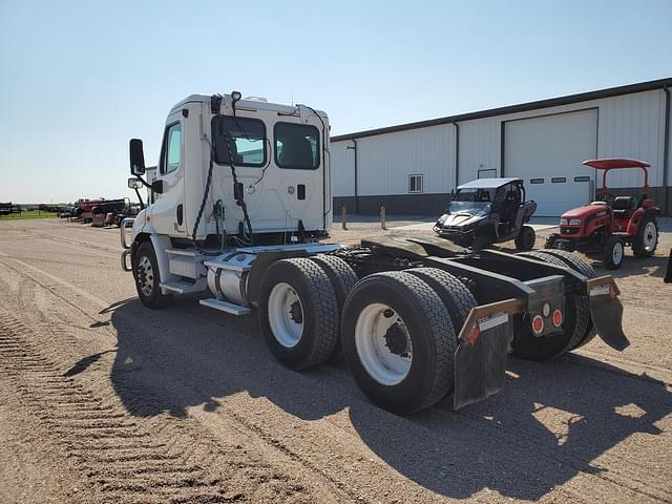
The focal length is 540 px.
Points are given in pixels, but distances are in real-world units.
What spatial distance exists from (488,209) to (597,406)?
9964 millimetres

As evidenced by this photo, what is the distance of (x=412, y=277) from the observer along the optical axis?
4094 mm

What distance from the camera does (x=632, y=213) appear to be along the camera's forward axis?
1213 cm

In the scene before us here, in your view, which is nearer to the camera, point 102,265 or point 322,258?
point 322,258

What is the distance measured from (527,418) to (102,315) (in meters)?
6.12

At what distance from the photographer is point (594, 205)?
1218cm

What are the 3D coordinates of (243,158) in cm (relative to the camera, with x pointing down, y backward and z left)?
(-128, -731, 127)

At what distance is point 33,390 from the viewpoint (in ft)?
15.5

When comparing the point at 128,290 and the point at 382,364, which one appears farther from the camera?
the point at 128,290

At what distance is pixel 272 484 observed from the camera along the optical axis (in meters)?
3.10

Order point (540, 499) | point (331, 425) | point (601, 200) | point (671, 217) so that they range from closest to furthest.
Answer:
point (540, 499) → point (331, 425) → point (601, 200) → point (671, 217)

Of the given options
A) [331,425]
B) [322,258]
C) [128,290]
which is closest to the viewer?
[331,425]

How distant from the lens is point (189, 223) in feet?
23.3

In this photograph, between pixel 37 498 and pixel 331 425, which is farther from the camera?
pixel 331 425

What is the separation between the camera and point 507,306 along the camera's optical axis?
3838 millimetres

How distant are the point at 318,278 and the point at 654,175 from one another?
20278 millimetres

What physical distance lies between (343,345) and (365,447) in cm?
108

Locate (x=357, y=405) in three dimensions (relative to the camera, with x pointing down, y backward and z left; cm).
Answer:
(122, -425, -17)

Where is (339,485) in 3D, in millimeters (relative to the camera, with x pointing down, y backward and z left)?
(1336, -3070, -21)

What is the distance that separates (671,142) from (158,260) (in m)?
20.1

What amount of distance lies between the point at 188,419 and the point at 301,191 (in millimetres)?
4447

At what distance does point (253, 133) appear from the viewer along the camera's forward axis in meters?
7.34

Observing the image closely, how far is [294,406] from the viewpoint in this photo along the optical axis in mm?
4258
